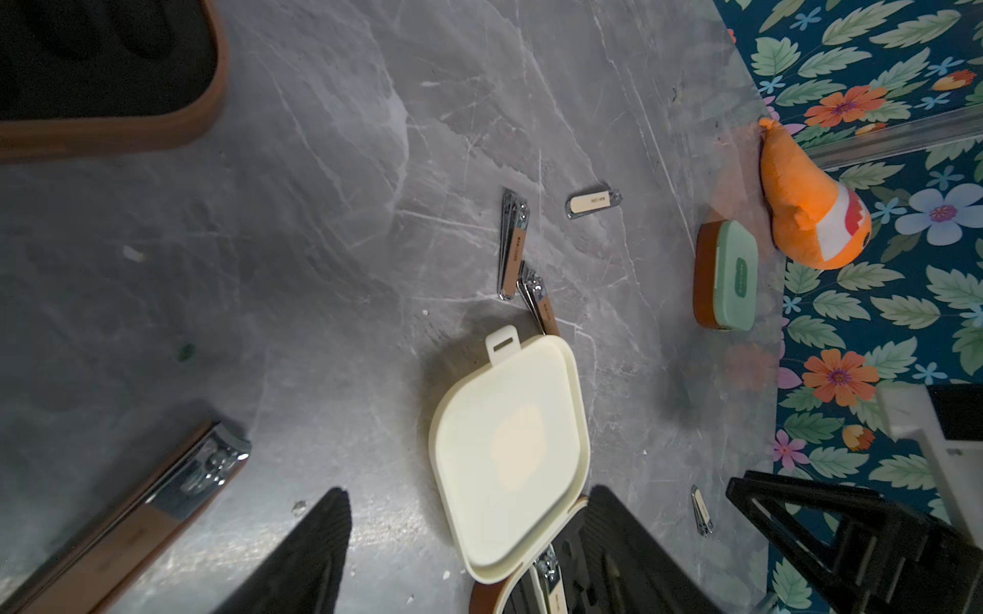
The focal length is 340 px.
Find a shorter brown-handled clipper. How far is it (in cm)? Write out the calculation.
Location: (83, 580)
Endpoints: (110, 512), (153, 560)
Apparent size = sqrt((153 - 110)^2 + (560 - 512)^2) = 64 px
Real size ≈ 1.9 cm
Distance from the camera = focal length * real size / apparent size = 340 * 1.9 / 64 = 10.1 cm
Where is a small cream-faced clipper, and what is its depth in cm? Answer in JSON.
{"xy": [704, 525], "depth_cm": 38.2}
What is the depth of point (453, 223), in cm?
18.3
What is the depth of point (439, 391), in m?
0.178
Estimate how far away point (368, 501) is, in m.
0.156
